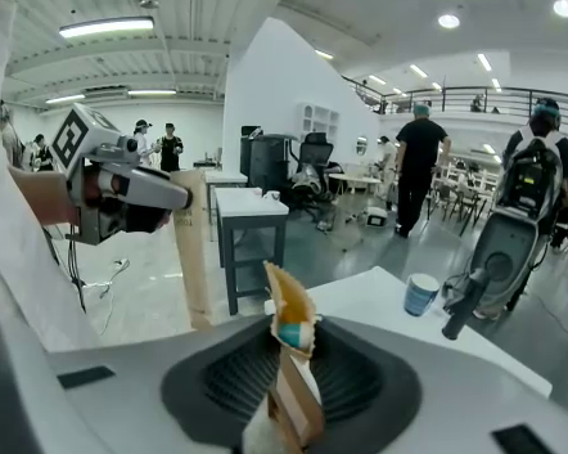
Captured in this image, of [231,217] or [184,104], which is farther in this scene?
[184,104]

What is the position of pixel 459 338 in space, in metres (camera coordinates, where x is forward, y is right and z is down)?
(0.311, 0.401, 0.267)

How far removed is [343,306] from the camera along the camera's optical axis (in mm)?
440

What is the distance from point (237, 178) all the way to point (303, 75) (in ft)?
9.136

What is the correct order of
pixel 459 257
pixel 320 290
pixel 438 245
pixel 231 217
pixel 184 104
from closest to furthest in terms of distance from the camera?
pixel 320 290 → pixel 231 217 → pixel 459 257 → pixel 438 245 → pixel 184 104

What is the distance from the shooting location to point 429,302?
0.376 m

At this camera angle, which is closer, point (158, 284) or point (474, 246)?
point (158, 284)

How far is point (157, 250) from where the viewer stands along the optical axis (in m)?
2.044

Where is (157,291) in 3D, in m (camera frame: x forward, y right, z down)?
(1.456, -1.074, 0.546)

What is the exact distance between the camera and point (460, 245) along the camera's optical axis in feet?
6.625

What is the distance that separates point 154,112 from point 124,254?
425.3 centimetres

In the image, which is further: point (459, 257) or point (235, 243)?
point (459, 257)

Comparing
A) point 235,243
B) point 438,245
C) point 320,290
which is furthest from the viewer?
point 438,245

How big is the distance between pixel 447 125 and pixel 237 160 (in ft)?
18.795

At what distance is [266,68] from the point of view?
2.710 m

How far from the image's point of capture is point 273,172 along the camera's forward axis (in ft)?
8.276

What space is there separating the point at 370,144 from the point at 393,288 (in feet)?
16.994

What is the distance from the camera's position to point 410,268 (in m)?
1.542

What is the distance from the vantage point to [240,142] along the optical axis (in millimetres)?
2775

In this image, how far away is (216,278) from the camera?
1.707 m

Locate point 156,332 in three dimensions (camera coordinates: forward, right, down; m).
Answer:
(1.099, -0.868, 0.710)

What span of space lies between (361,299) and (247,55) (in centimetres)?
357.6

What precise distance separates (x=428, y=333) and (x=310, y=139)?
2.545 metres
